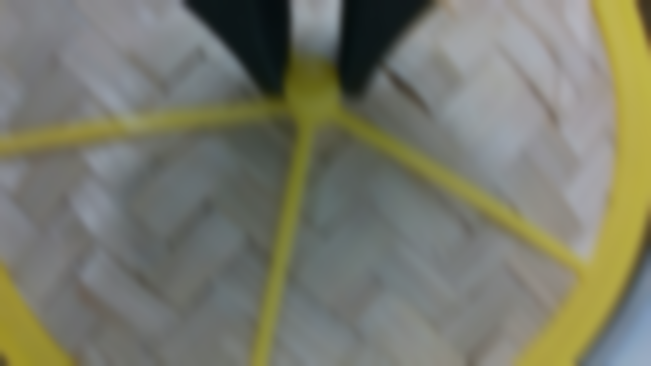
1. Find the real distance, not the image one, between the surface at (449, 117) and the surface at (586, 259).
2.1 inches.
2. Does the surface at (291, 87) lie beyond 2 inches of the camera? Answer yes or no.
Yes.
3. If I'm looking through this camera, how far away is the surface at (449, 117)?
4.8 inches.
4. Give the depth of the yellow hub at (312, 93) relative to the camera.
4.1 inches.
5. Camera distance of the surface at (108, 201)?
4.3 inches.
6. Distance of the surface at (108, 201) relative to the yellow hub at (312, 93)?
2.2 inches.
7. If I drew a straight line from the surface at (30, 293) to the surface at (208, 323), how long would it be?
1.7 inches.
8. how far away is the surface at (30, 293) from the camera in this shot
4.4 inches.
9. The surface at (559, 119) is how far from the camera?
4.8 inches.
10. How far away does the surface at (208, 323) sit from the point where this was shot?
4.4 inches.
